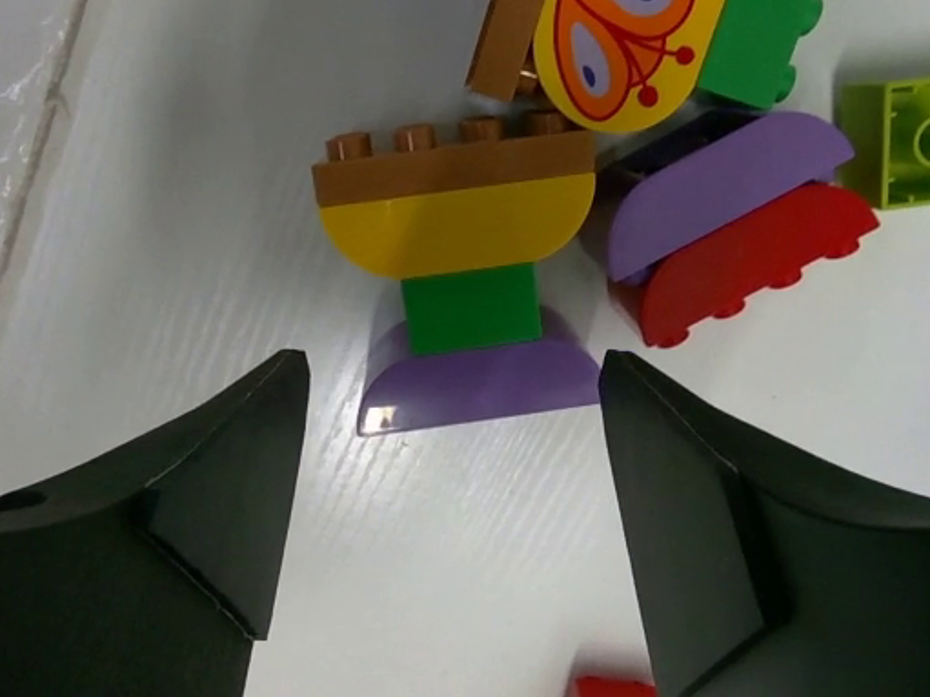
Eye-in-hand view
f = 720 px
Prompt: Before the grasp: does the green brick at x=474, y=308 fit within a 3 cm grip aperture?
1: Yes 2: No
Response: 1

Prompt: What's the end-to-end length of the green brick at x=474, y=308?
1: 4.9 cm 2: 1.2 cm 3: 3.1 cm 4: 1.9 cm
Response: 3

Prompt: What is the distance between the camera and the green brick at x=474, y=308?
1: 17.0 cm 2: 28.5 cm
Response: 1

